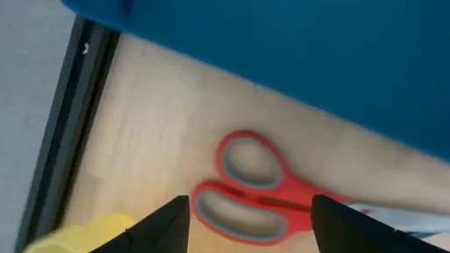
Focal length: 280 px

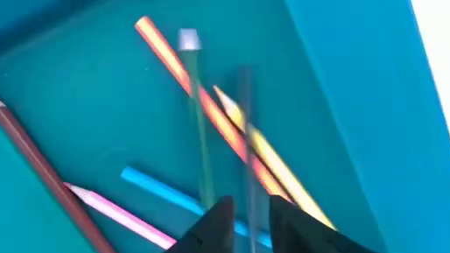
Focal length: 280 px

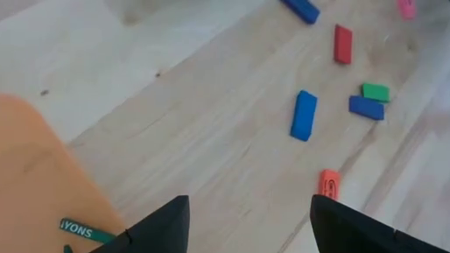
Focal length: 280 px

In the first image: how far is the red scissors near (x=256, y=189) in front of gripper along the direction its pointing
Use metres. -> Approx. 0.075 meters.
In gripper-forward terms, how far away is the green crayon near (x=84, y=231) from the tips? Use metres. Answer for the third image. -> About 0.072 meters along the axis.
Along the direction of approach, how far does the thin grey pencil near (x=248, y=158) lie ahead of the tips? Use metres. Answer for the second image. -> It's 0.050 meters.
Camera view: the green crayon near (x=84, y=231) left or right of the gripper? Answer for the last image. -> Left!
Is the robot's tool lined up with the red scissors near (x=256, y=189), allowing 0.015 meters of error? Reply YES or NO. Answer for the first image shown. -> NO
